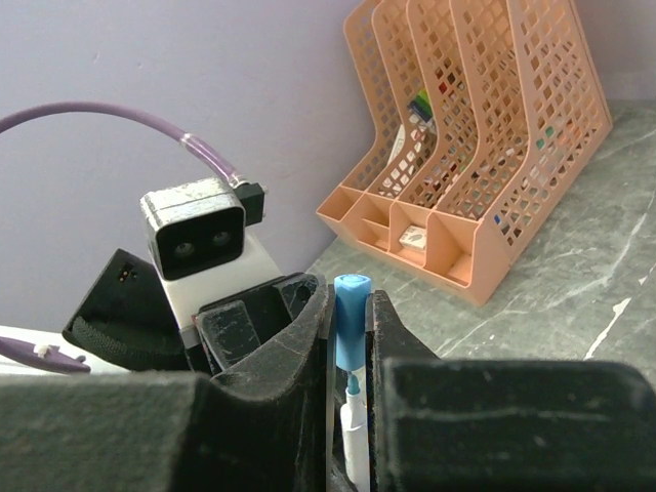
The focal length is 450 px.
the spot at (588, 105) depth value = 54.2 cm
line length the spot at (588, 105) to the spot at (114, 193) = 67.1 cm
the spot at (114, 193) observed depth = 68.0 cm
